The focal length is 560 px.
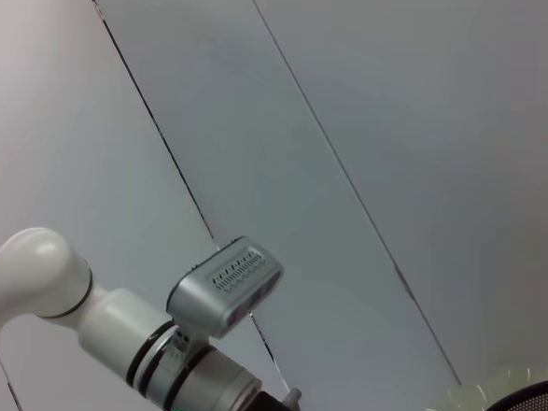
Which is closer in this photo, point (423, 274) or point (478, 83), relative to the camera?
point (478, 83)

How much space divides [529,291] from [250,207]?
0.468 m

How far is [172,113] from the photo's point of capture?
102.7 centimetres

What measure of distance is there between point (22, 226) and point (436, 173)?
0.641 meters

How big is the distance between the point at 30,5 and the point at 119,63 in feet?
0.590

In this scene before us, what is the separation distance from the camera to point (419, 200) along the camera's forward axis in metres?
0.658

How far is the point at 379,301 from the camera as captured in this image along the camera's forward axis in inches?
30.12

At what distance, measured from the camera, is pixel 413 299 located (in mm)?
715

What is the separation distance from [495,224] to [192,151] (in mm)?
580

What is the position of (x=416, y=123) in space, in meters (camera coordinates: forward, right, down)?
(0.627, 0.158, -0.090)

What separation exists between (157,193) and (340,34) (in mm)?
500

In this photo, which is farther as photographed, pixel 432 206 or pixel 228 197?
pixel 228 197

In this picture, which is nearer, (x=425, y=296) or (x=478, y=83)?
(x=478, y=83)

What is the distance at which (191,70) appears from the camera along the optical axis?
36.86 inches

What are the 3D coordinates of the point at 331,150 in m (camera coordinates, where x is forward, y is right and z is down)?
(0.743, 0.076, -0.072)

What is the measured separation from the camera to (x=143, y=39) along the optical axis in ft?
3.354

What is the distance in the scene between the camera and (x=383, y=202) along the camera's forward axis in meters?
0.702

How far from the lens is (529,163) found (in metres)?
0.543

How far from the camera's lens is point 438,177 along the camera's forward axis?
62.7 centimetres

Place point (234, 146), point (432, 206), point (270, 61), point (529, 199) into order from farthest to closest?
point (234, 146)
point (270, 61)
point (432, 206)
point (529, 199)

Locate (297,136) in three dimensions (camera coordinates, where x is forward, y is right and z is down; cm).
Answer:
(78.6, 3.3, -9.6)

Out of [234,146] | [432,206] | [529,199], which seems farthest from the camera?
[234,146]

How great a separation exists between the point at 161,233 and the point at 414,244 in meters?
0.495
